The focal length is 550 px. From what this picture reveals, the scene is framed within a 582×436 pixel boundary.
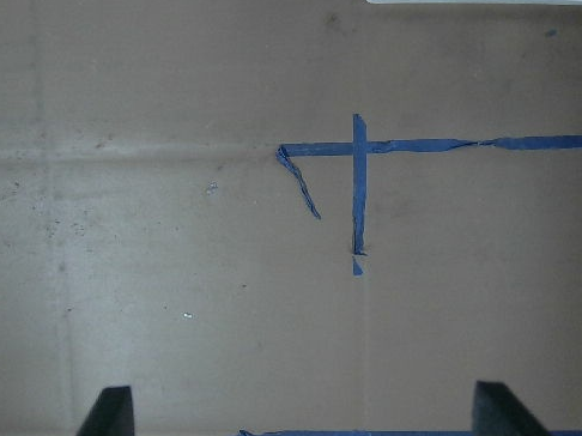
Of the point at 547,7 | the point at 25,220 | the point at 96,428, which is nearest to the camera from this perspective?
the point at 96,428

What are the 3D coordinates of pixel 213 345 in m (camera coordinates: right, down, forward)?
(-0.064, 0.106, 0.464)

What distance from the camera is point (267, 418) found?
47.4cm

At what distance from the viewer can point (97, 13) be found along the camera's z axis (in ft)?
1.38

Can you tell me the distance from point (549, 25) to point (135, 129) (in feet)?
1.07

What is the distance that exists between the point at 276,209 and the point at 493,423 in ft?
1.04

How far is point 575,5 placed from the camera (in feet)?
1.37

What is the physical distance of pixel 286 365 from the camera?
0.47m

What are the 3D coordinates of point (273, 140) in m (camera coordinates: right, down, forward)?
(-0.014, -0.061, 0.436)

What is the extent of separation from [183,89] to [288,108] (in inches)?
3.28

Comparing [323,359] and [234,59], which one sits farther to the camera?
[323,359]

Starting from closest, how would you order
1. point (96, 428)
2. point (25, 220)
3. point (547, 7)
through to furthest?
point (96, 428)
point (547, 7)
point (25, 220)

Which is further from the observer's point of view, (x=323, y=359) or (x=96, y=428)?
(x=323, y=359)

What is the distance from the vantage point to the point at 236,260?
452 millimetres

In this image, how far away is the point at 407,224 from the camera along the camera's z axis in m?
0.45

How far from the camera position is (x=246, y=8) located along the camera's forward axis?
419 mm

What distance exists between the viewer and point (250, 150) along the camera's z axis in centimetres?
43.7

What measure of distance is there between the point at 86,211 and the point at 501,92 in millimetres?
340

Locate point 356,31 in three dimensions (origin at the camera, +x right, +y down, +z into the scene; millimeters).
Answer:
(50, -143, 422)

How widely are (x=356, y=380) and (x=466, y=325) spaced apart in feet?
0.33

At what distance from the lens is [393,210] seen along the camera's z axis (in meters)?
0.45

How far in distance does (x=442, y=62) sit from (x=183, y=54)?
7.86 inches

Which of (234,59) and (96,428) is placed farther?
(234,59)
